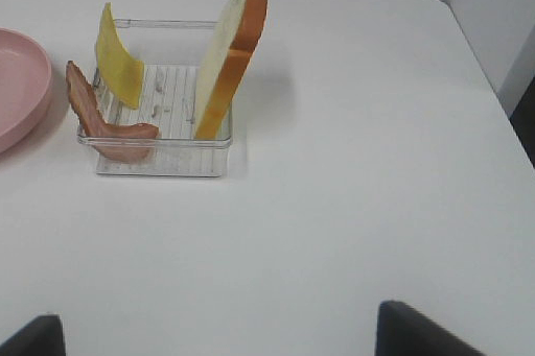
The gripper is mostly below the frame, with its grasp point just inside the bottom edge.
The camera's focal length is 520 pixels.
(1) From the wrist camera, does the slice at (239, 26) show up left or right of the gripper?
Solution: right
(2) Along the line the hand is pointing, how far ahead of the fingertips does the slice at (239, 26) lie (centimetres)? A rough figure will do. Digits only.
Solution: 34
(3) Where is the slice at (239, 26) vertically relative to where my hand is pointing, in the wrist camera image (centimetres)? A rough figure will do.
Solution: up: 6
